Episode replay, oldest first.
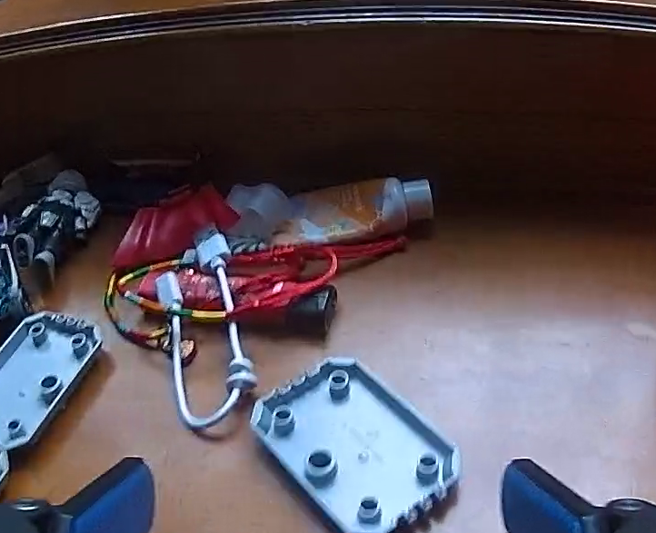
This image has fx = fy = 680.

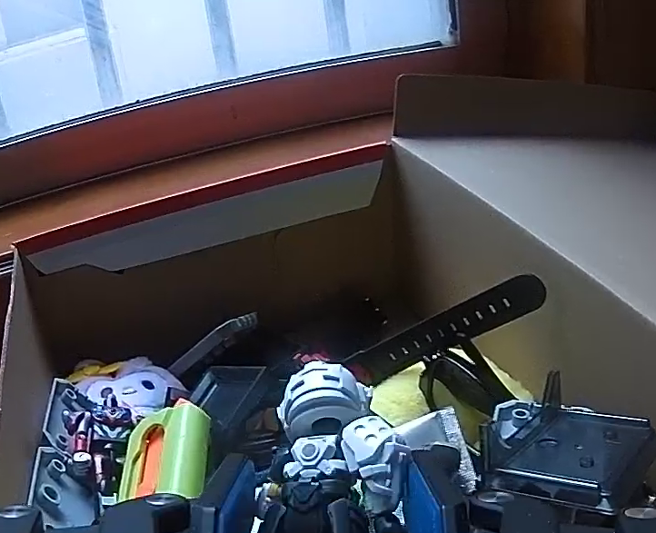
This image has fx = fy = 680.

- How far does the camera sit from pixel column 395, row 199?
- 434 millimeters.
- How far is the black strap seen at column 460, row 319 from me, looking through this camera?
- 315 millimeters.
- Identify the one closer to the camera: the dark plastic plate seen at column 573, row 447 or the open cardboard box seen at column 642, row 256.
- The dark plastic plate.
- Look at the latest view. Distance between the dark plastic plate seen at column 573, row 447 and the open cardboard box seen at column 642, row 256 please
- 107 millimeters.
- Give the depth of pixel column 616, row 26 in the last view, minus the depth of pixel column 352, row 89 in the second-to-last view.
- 161 millimeters.
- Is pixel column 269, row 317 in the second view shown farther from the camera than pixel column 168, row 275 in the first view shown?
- Yes.
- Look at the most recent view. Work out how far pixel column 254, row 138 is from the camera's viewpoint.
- 531 millimeters.
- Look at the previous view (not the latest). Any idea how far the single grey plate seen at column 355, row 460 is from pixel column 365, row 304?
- 79 millimeters.
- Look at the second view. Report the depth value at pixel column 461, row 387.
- 312 millimeters.
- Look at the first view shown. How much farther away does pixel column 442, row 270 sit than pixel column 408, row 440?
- 70 millimeters.
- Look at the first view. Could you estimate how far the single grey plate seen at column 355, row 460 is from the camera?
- 212 millimeters.
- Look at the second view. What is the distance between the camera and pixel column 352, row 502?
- 131 millimeters.
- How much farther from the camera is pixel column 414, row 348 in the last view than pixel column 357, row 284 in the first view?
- 49 millimeters.
